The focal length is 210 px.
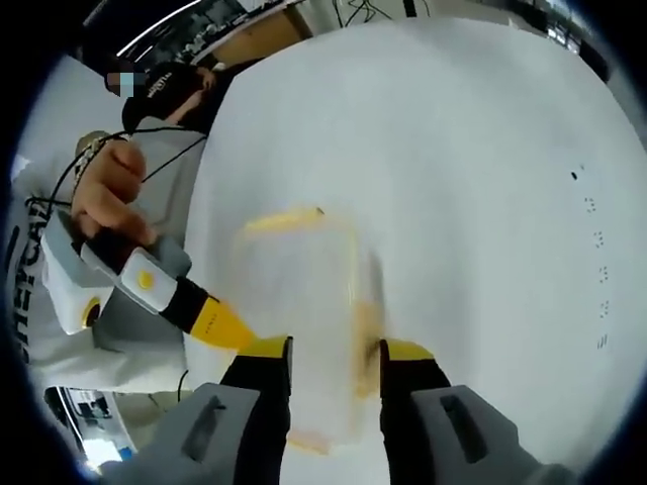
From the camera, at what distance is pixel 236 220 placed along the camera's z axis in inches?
10.55

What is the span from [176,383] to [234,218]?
0.32 metres

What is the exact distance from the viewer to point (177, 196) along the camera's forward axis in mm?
318

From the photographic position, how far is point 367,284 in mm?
191

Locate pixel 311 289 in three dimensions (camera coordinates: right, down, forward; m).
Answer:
(-0.020, 0.043, 0.210)

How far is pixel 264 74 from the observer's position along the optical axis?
0.36 meters

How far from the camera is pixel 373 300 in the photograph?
0.19 metres

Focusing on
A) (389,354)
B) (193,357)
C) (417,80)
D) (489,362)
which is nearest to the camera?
(389,354)

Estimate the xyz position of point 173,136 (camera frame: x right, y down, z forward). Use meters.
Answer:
(-0.323, -0.223, 0.305)

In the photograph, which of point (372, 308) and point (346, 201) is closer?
point (372, 308)

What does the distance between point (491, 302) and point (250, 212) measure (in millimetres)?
288

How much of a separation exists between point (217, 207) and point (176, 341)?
0.24 metres

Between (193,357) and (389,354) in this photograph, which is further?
(193,357)

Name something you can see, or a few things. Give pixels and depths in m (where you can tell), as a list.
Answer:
- container (303,303): 0.210 m
- side latch (364,332)
- white shirt (152,202): 0.274 m

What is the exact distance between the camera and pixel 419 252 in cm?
18.0

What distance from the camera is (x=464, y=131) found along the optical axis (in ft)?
0.59

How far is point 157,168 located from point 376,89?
0.40 metres

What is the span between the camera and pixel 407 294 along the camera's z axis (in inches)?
6.94
